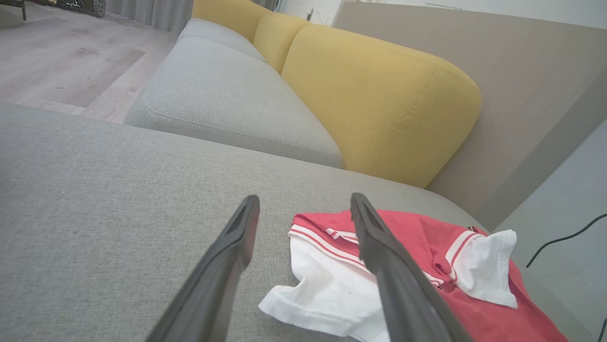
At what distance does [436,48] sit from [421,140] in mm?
506

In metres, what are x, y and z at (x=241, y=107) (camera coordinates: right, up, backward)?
(-0.160, 0.190, -0.596)

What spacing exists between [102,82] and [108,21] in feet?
5.744

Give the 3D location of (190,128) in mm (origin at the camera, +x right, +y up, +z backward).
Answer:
(-242, 112, -494)

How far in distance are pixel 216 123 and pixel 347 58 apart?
1.926 feet

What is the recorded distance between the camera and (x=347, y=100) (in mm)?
807

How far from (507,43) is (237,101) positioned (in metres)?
0.825

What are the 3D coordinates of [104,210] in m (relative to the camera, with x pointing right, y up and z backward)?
(-0.175, -0.026, -0.198)

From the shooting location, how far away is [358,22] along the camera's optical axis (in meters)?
1.388

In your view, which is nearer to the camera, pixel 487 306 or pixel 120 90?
pixel 487 306

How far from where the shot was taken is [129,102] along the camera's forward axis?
3.595ft

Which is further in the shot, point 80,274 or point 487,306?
point 487,306

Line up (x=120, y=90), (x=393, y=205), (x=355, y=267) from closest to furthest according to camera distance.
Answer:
(x=355, y=267) < (x=393, y=205) < (x=120, y=90)

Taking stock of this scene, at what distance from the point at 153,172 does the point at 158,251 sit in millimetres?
112

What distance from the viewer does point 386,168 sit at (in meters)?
0.692

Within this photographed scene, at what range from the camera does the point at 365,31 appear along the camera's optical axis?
1317mm

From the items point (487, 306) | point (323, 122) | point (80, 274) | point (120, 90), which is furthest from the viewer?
point (120, 90)

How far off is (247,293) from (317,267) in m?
0.068

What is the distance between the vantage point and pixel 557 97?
0.556 m

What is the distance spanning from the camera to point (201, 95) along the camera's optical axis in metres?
0.560

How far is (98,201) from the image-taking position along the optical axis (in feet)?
0.665

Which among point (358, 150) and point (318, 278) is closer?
point (318, 278)

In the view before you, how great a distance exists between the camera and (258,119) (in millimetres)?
595
